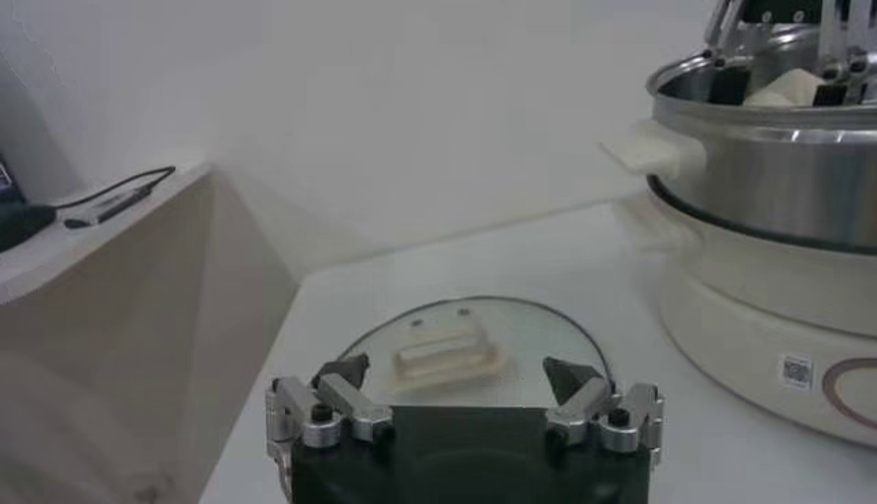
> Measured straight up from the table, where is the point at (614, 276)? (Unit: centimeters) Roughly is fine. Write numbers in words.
zero centimetres
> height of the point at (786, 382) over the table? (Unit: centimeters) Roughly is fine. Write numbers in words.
four centimetres
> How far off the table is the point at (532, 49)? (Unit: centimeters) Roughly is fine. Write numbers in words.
twenty-three centimetres
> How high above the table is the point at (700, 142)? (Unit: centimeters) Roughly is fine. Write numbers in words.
twenty centimetres
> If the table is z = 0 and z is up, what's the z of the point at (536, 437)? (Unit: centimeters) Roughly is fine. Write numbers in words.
twenty centimetres
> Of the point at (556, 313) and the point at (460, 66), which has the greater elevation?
the point at (460, 66)
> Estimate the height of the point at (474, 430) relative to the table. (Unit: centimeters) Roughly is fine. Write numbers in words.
twenty centimetres
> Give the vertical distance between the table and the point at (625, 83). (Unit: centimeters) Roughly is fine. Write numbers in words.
sixteen centimetres
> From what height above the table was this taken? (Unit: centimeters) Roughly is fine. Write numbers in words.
thirty-one centimetres
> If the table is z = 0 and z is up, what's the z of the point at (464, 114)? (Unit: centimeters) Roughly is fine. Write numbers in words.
seventeen centimetres
